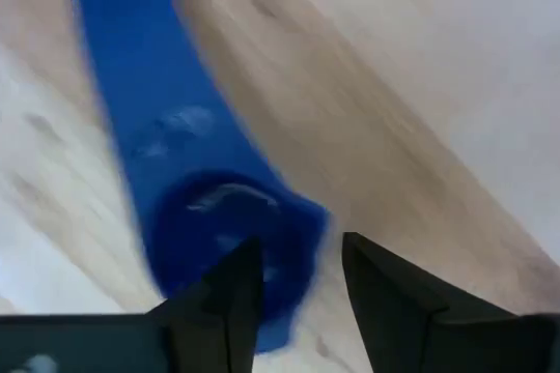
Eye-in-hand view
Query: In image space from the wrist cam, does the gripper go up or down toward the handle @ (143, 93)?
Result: That's a move up.
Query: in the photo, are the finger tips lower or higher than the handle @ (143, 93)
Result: The finger tips are lower in the photo.
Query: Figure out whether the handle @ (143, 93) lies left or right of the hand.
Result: That's left.
